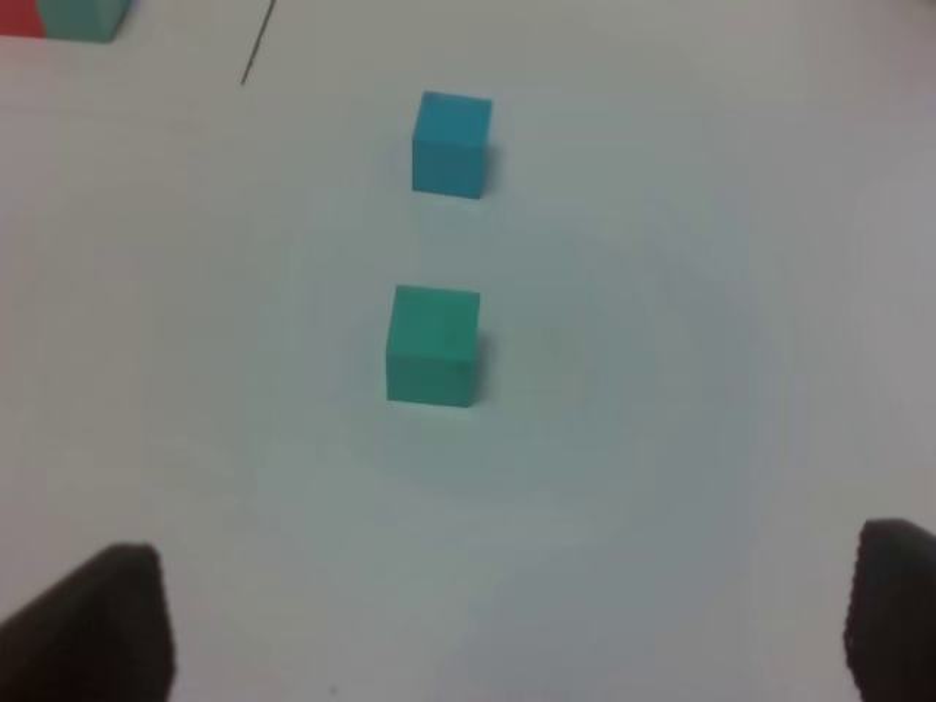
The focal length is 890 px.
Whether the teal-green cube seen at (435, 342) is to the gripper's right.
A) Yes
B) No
B

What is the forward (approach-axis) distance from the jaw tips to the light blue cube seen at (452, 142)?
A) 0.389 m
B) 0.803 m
A

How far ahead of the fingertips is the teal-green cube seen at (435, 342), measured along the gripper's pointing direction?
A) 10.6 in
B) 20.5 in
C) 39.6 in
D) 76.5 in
A

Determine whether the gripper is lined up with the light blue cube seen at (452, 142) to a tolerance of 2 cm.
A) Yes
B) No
A

